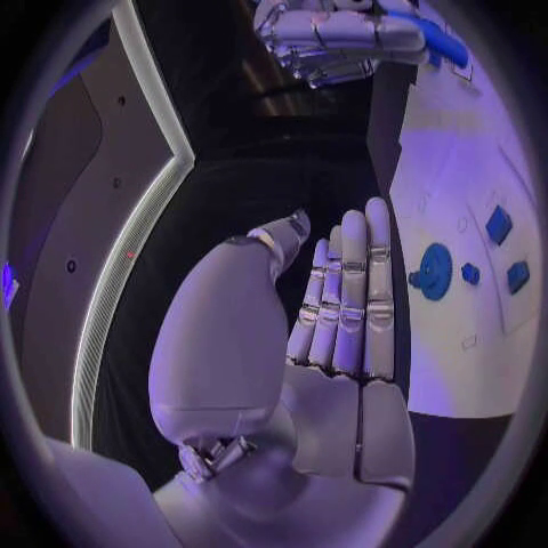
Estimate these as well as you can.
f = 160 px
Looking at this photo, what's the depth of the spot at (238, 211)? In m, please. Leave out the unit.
0.705

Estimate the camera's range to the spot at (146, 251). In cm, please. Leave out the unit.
81.0

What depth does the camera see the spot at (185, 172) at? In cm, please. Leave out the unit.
104.1

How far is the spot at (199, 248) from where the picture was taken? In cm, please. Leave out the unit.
68.3

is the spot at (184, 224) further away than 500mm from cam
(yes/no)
yes

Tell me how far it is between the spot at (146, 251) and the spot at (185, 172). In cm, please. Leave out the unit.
60.2

